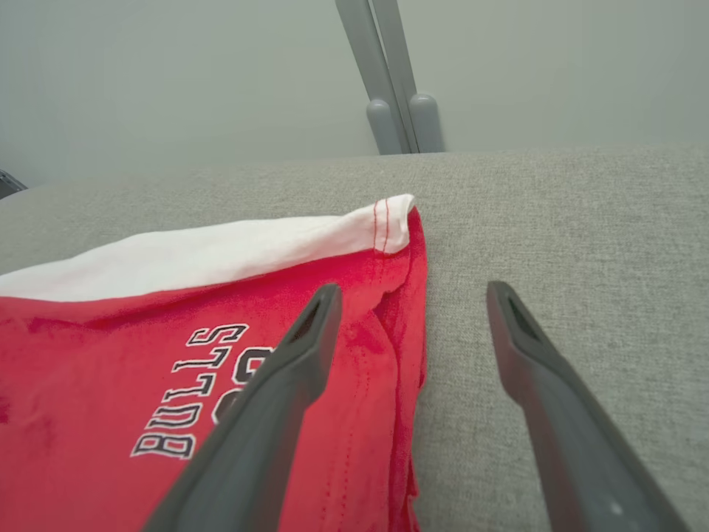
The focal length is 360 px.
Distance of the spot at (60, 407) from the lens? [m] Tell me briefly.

Looking through the camera, the spot at (60, 407) is about 0.179m away.

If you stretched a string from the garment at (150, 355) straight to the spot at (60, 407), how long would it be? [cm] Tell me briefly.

The distance of the garment at (150, 355) from the spot at (60, 407) is about 4.5cm.

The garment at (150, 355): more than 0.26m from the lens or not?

No.

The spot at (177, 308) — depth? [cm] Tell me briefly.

From the lens, the spot at (177, 308) is about 19.6cm away.

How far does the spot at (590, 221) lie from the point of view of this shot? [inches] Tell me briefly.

The camera is separated from the spot at (590, 221) by 6.4in.

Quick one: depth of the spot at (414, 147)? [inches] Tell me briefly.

The estimated depth of the spot at (414, 147) from the camera is 23.1in.

